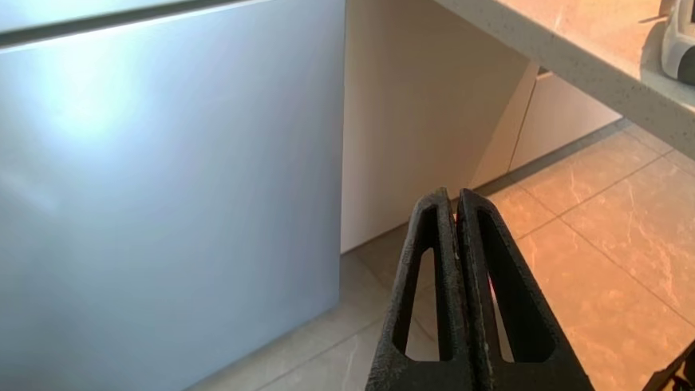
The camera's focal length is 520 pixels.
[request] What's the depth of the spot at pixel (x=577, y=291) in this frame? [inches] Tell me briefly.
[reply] The spot at pixel (x=577, y=291) sits 50.0 inches from the camera.
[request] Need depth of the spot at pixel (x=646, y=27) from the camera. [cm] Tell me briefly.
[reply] The spot at pixel (x=646, y=27) appears at a camera distance of 50.3 centimetres.
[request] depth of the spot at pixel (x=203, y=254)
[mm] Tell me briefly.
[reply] Looking through the camera, the spot at pixel (x=203, y=254) is about 871 millimetres away.
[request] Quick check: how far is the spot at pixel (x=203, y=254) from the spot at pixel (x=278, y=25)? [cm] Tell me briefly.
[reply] distance from the spot at pixel (x=203, y=254) to the spot at pixel (x=278, y=25) is roughly 39.0 centimetres
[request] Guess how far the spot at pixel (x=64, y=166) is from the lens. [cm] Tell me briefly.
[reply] The spot at pixel (x=64, y=166) sits 65.9 centimetres from the camera.
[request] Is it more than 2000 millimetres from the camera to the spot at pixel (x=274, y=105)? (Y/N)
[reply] N
